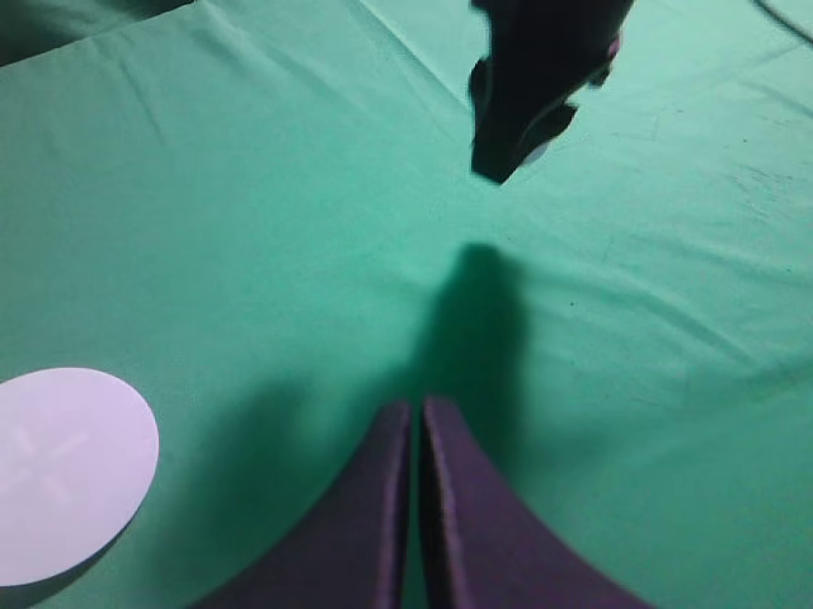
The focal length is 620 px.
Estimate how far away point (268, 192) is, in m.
0.465
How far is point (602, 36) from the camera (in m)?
0.284
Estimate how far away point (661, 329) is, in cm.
38.1
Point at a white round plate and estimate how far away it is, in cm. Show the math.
Pixel: (78, 428)
Opposite edges: (79, 368), (79, 563)
Apparent span = 563 - 368 = 195 px
Actual span ≈ 11.2 cm
Depth = focal length × actual span / apparent span = 620 × 11.2 / 195 = 35.6 cm
